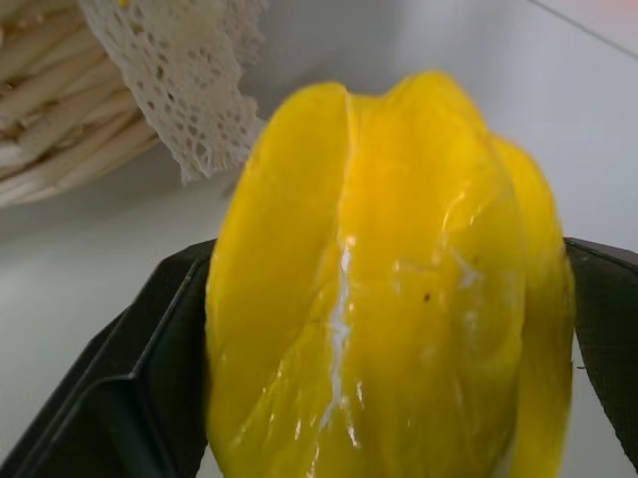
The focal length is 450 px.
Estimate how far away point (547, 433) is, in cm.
7.2
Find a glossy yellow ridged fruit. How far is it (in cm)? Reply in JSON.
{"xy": [377, 283], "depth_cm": 6.2}
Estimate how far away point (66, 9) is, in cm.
8.6
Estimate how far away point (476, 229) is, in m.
0.064
